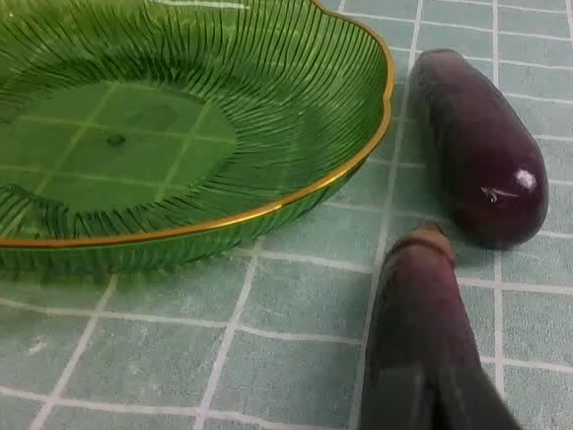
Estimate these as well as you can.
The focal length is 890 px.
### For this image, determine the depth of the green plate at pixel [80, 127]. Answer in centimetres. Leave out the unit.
42.2

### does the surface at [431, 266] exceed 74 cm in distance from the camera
No.

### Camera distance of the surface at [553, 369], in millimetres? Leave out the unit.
304

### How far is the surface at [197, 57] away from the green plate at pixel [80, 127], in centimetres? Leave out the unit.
8.0

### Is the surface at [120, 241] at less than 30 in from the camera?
Yes.

